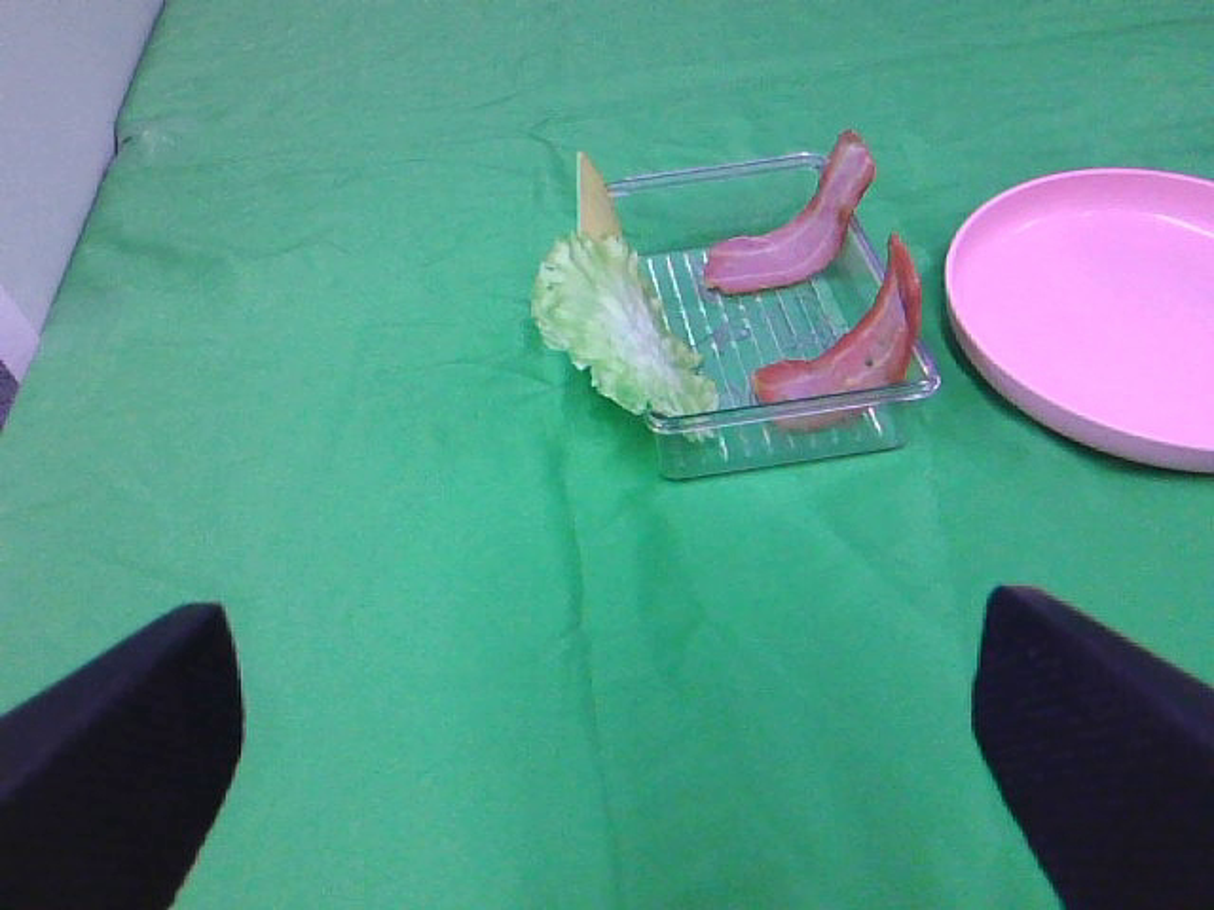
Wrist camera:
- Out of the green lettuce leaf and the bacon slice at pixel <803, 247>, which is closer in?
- the green lettuce leaf
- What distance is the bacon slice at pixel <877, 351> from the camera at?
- 0.465 meters
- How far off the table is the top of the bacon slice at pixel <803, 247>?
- 0.076 meters
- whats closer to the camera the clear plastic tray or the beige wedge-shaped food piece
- the beige wedge-shaped food piece
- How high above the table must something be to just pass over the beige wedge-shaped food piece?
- 0.073 meters
